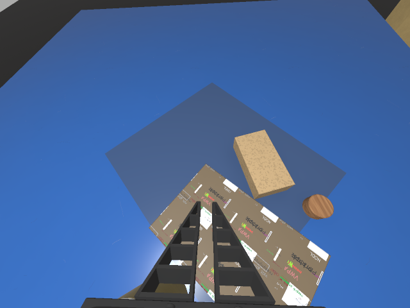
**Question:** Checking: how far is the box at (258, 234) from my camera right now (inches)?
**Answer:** 6.7 inches.

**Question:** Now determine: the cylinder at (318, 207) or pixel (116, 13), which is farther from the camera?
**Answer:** Pixel (116, 13).

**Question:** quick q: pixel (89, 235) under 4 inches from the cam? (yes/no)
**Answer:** No.

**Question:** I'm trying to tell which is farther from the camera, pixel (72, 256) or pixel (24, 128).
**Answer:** Pixel (24, 128).

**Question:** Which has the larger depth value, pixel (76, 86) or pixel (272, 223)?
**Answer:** Pixel (76, 86).

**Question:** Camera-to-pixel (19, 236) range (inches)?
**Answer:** 10.7 inches.

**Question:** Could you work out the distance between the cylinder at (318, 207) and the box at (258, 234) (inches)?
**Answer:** 5.2 inches.

